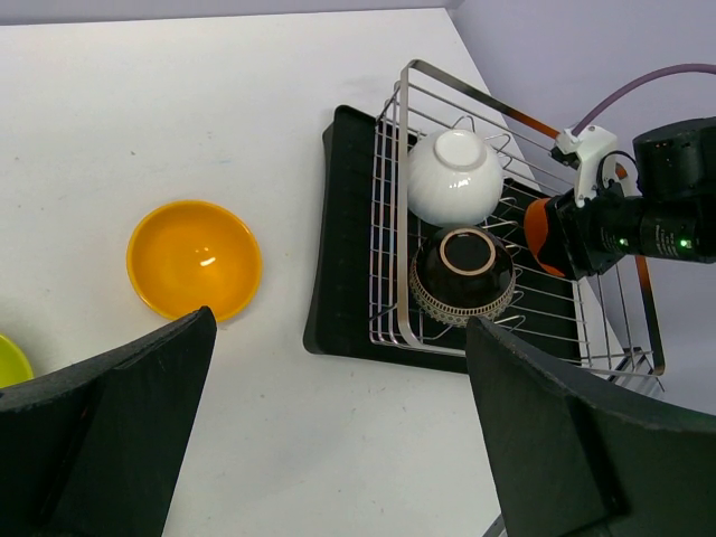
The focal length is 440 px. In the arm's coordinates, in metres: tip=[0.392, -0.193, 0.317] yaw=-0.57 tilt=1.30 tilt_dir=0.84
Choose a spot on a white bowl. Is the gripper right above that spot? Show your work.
White bowl: at (455, 179)
Where the gripper would land: (184, 395)
Offset right in the image ≈ 0.210 m
Offset up in the image ≈ 0.218 m
Image right, in the arm's axes = (cos(yaw), sin(yaw)) = (cos(-0.57), sin(-0.57)) = (0.842, -0.540)
Image up, in the arm's axes = (-sin(yaw), cos(yaw)) = (0.540, 0.842)
Move = offset right · image right + offset up · image up = 0.210 · (0.842, -0.540) + 0.218 · (0.540, 0.842) = (0.295, 0.070) m
Target = tip + move = (0.392, -0.193) + (0.295, 0.070) = (0.687, -0.123) m
Length of the move = √(0.295² + 0.070²) = 0.303 m
Lined up (within 0.02 m)? 0.303 ≥ 0.02, so no
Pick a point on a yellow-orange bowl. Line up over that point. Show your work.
Yellow-orange bowl: at (192, 254)
Where the gripper would land: (184, 395)
Offset right in the image ≈ -0.016 m
Offset up in the image ≈ 0.125 m
Image right, in the arm's axes = (cos(yaw), sin(yaw)) = (cos(-0.57), sin(-0.57)) = (0.842, -0.540)
Image up, in the arm's axes = (-sin(yaw), cos(yaw)) = (0.540, 0.842)
Move = offset right · image right + offset up · image up = -0.016 · (0.842, -0.540) + 0.125 · (0.540, 0.842) = (0.054, 0.114) m
Target = tip + move = (0.392, -0.193) + (0.054, 0.114) = (0.446, -0.079) m
Length of the move = √(0.054² + 0.114²) = 0.126 m
Lined up to begin with (within 0.02 m)? 0.126 ≥ 0.02, so no
